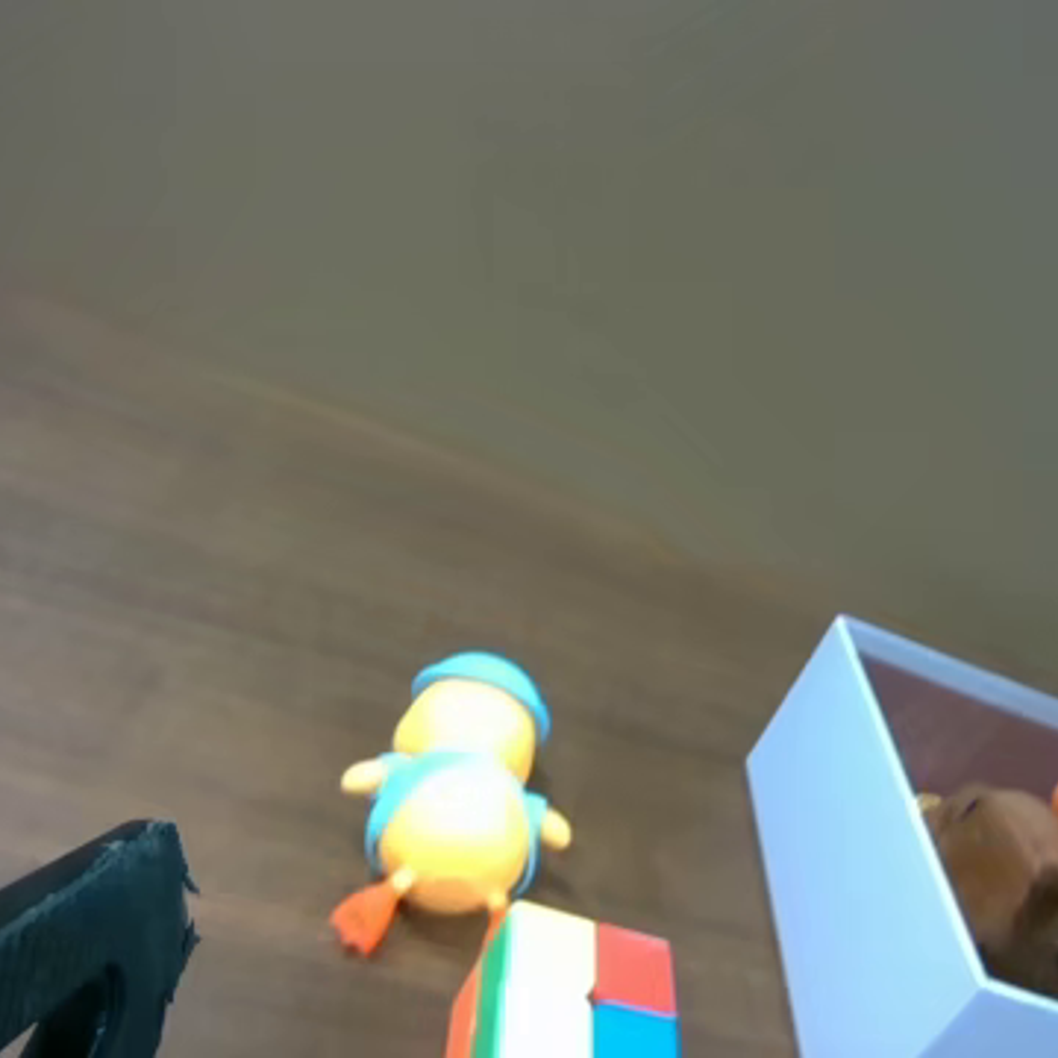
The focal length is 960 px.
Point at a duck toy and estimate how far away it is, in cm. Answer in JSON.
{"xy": [459, 827], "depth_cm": 29.8}
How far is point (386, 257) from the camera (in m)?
0.564
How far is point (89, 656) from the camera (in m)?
0.342
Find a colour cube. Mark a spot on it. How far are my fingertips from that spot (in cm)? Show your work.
Where the fingertips would meet: pixel (640, 869), depth ≈ 9.5 cm
Colour cube: pixel (565, 997), depth ≈ 24.8 cm
Forward = object depth - fingertip depth = 24.8 - 9.5 = 15.3 cm
Right of the fingertips ≈ -2.1 cm
Down from the fingertips ≈ 8.8 cm
Distance = sqrt(forward^2 + right^2 + down^2) = sqrt(15.3^2 + (-2.1)^2 + 8.8^2) = 17.8 cm
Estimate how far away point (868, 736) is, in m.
0.361
